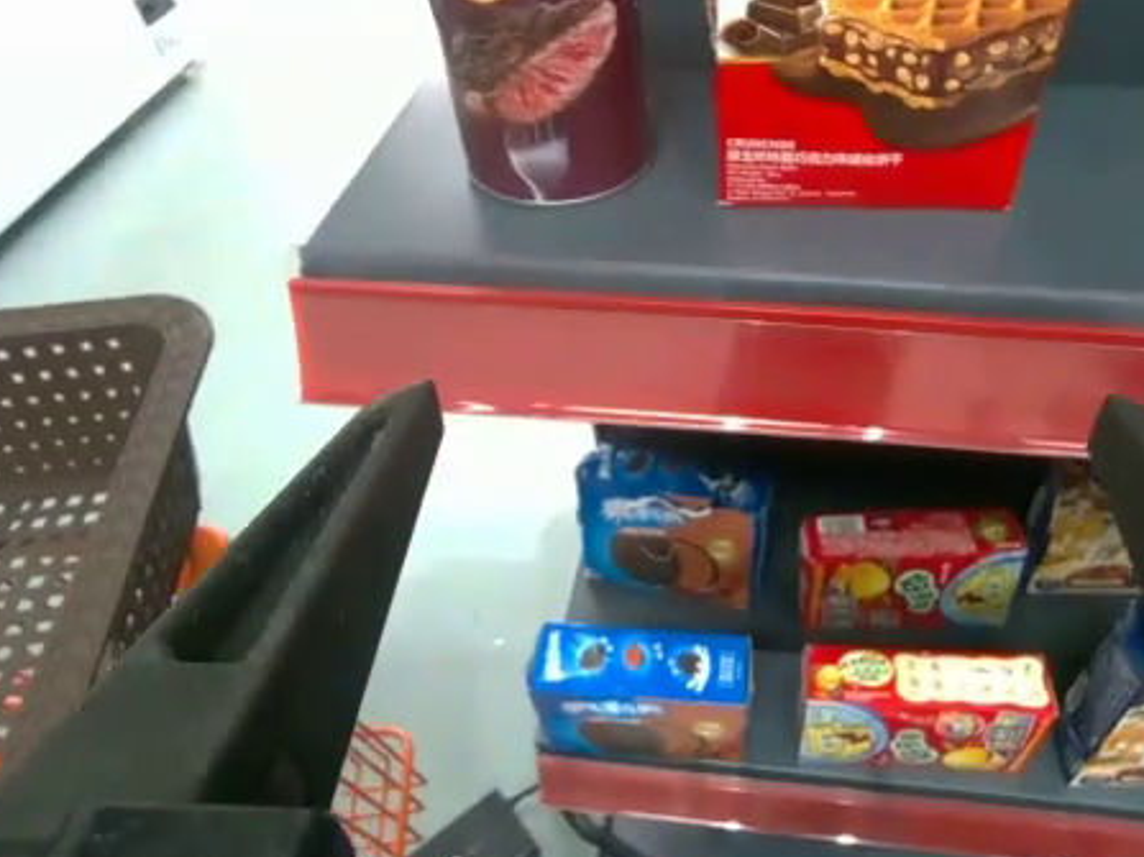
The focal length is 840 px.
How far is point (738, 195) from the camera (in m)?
0.27
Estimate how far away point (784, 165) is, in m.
0.26
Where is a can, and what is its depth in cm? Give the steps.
Pixel: (541, 49)
Edge pixels: (456, 102), (643, 88)
Size in pixels = sqrt((643 - 456)^2 + (102 - 88)^2) = 188 px
True size: about 5.8 cm
Depth = focal length * true size / size in pixels = 840 * 5.8 / 188 = 25.9 cm
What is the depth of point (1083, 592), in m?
0.63
